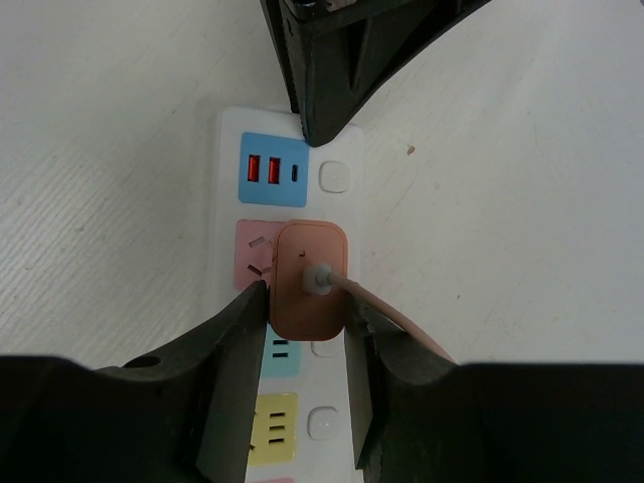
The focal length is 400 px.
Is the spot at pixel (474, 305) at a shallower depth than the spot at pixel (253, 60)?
no
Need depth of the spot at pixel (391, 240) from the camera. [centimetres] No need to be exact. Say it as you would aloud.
twenty-five centimetres
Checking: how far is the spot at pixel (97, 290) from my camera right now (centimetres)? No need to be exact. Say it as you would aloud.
nineteen centimetres
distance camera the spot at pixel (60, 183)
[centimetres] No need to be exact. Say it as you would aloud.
nineteen centimetres
